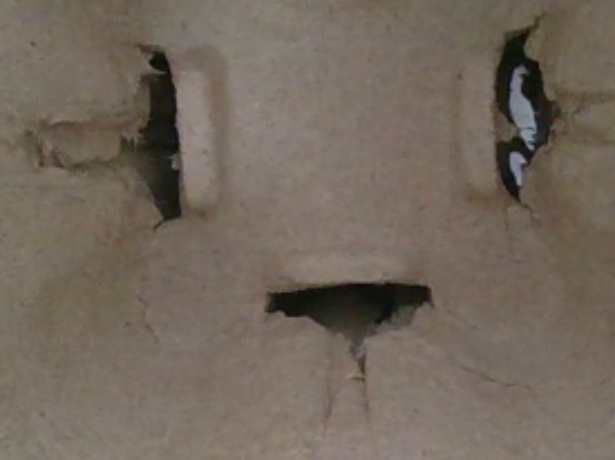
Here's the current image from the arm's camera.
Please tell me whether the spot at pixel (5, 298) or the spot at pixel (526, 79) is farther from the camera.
The more distant is the spot at pixel (526, 79).
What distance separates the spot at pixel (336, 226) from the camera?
The spot at pixel (336, 226) sits about 12.7cm away.
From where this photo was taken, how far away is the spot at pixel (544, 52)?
That's 11.7cm.
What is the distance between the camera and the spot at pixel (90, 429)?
Estimated at 9.9cm.
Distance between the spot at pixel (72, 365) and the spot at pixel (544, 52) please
Just about 7.2cm.
